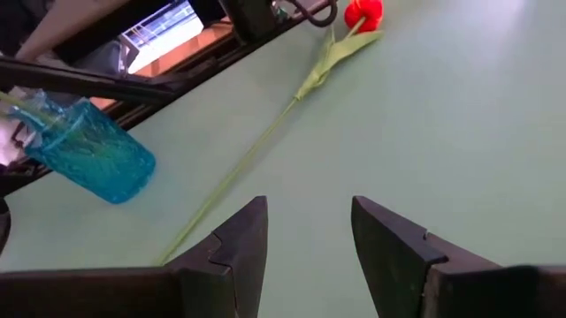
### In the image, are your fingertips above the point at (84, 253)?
Yes

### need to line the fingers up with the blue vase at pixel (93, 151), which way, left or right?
Left

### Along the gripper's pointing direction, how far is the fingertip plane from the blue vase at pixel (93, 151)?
4.9 inches

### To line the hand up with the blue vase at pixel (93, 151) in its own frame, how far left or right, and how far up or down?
Left 6.8 inches; down 0.8 inches

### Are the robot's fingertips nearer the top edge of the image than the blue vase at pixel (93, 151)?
No

